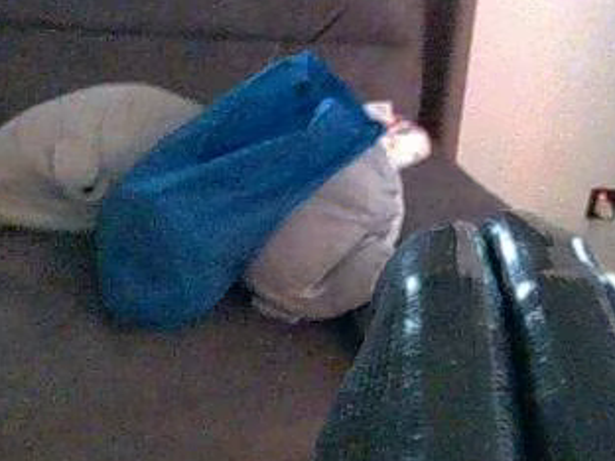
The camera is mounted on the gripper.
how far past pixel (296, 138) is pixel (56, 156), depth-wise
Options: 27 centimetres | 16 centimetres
16 centimetres
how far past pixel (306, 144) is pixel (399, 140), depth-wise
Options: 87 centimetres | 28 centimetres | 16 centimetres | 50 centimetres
28 centimetres
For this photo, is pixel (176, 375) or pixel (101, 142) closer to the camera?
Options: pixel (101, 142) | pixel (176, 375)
pixel (176, 375)
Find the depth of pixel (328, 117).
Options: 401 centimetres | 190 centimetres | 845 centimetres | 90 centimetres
90 centimetres
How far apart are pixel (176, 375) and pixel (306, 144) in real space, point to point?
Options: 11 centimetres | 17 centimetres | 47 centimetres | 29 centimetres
29 centimetres
